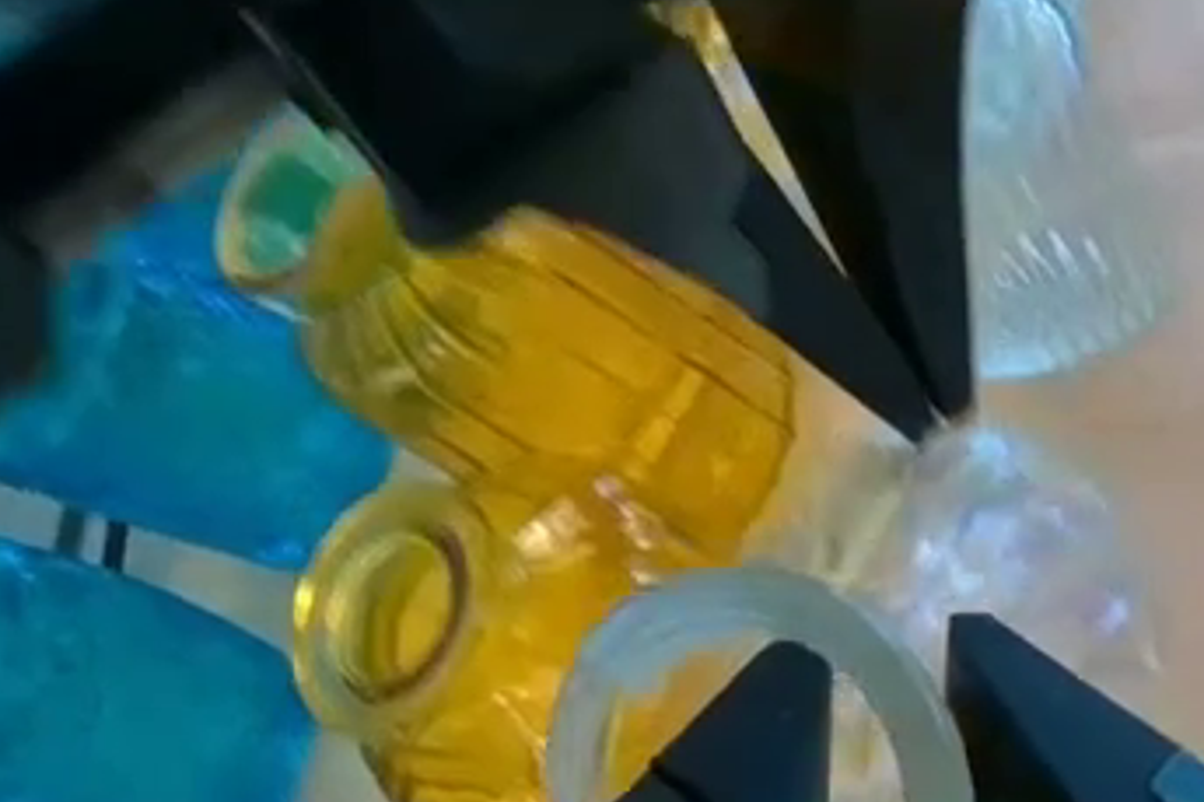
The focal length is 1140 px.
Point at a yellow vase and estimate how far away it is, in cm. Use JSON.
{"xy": [456, 590], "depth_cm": 16.3}
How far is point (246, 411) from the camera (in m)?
0.267
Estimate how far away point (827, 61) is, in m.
0.118
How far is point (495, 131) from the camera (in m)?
0.104
